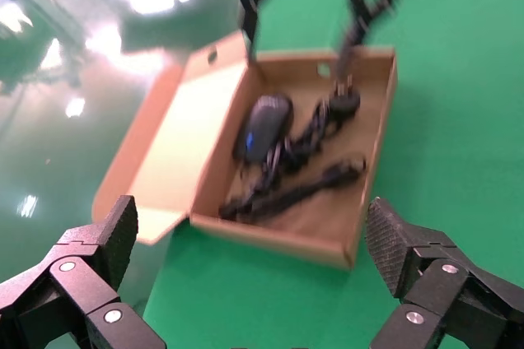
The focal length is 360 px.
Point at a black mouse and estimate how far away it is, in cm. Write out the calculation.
Pixel: (265, 126)
Opposite edges: (246, 163), (282, 95)
Apparent span = sqrt((282 - 246)^2 + (163 - 95)^2) = 77 px
True span: about 10.0 cm
Distance = focal length * true span / apparent span = 360 * 10.0 / 77 = 46.8 cm
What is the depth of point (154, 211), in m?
0.497
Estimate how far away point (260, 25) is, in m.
0.589
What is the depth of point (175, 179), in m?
0.509
